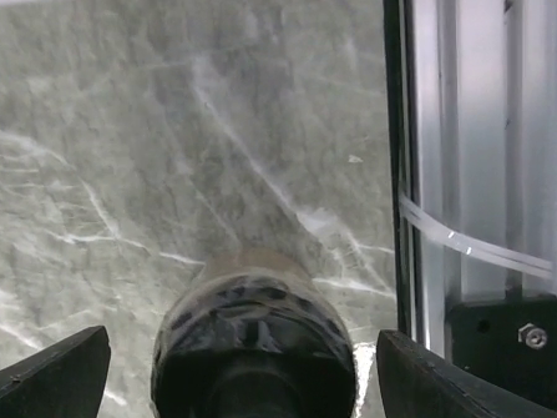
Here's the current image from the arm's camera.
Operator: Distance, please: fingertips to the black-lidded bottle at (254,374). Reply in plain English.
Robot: From the end effector fingertips to the black-lidded bottle at (254,374) it is 1.3 inches.
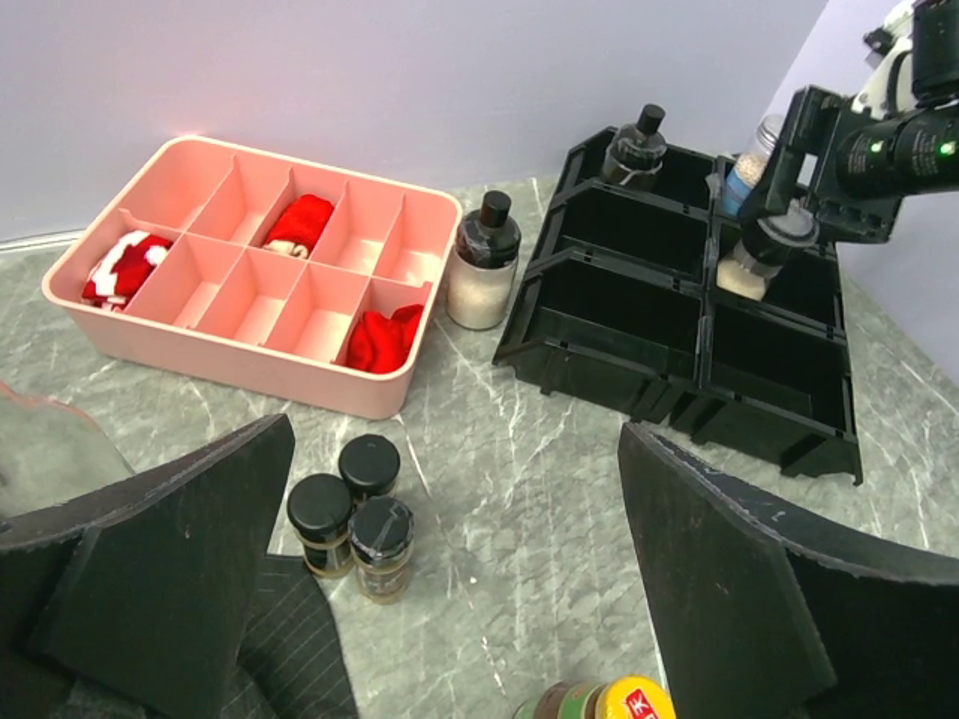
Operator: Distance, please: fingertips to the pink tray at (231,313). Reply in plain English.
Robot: From the end effector fingertips to the pink tray at (231,313) it is 17.6 inches.
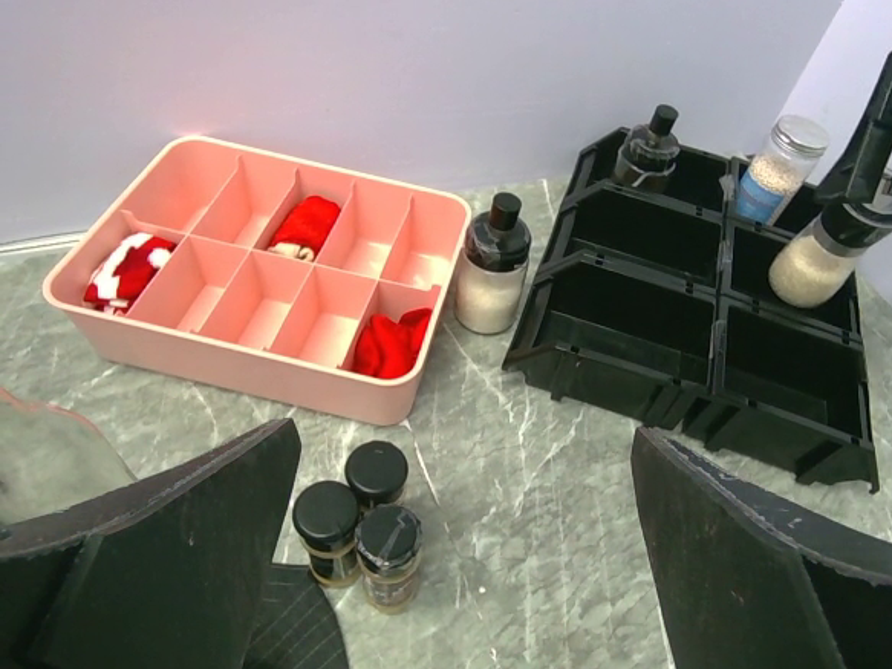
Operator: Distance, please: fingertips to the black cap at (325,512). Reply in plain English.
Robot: From the end effector fingertips to the black cap at (325,512) it is 9.7 inches.
